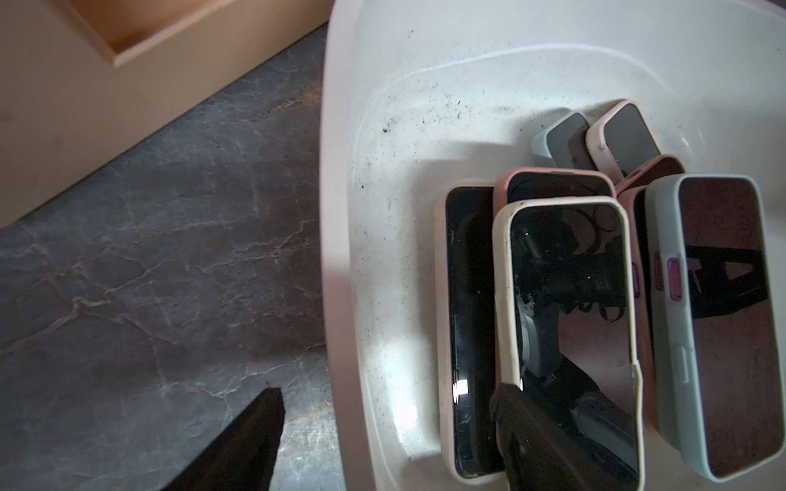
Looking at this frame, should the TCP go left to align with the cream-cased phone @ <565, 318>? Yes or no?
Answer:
No.
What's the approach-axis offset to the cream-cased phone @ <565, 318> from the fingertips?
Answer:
4.3 cm.
